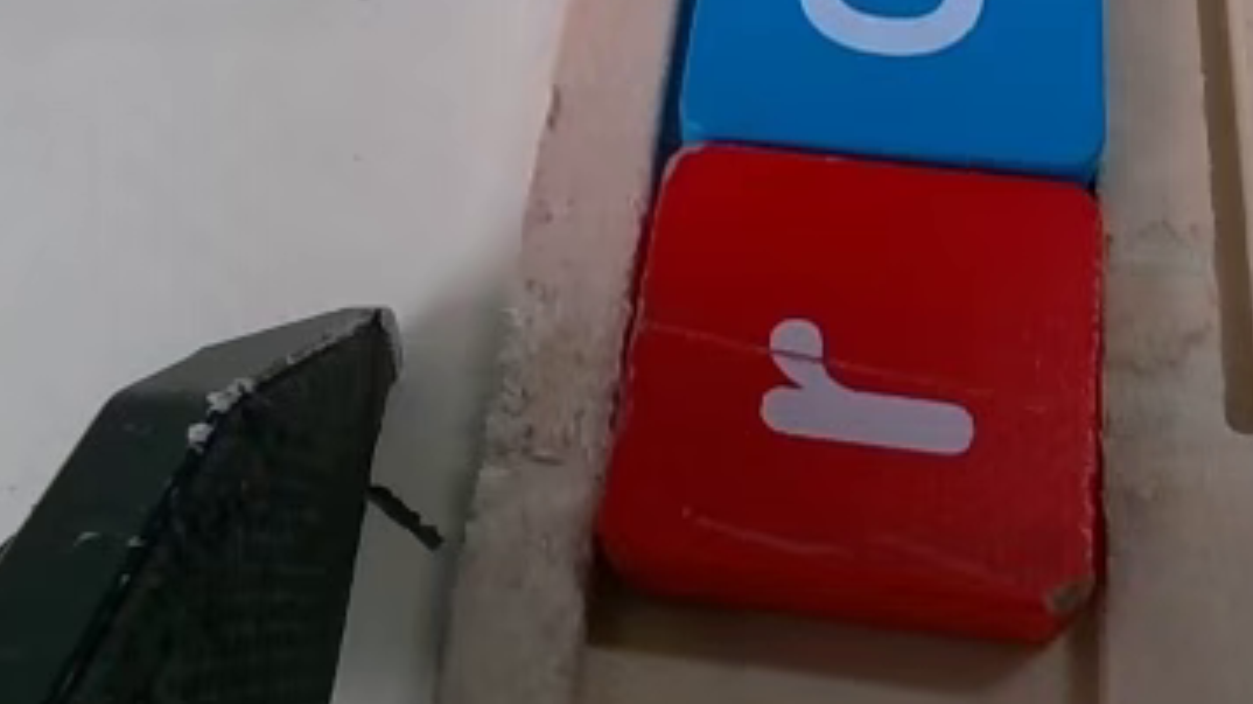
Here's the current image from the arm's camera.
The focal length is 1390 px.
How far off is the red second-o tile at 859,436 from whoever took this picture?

Roughly 3.5 inches from the viewpoint.

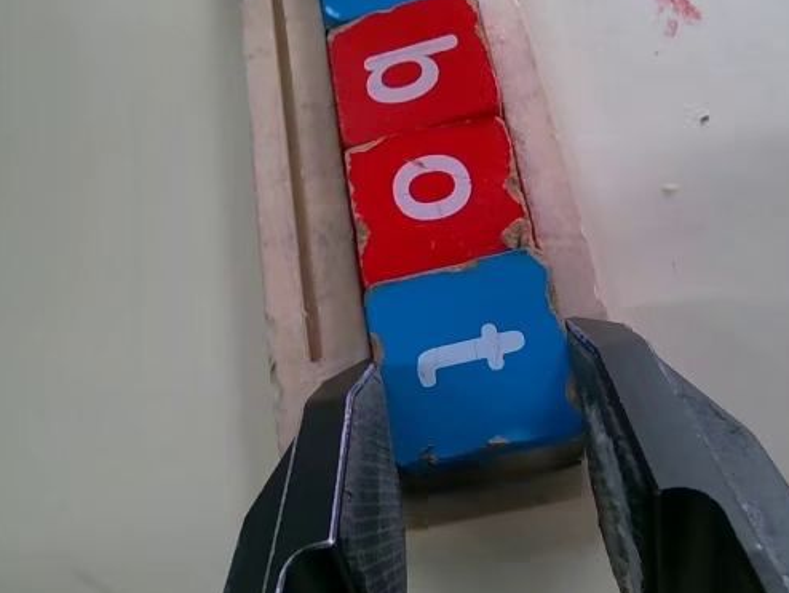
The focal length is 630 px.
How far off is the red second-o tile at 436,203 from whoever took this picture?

Roughly 4.5 inches from the viewpoint.

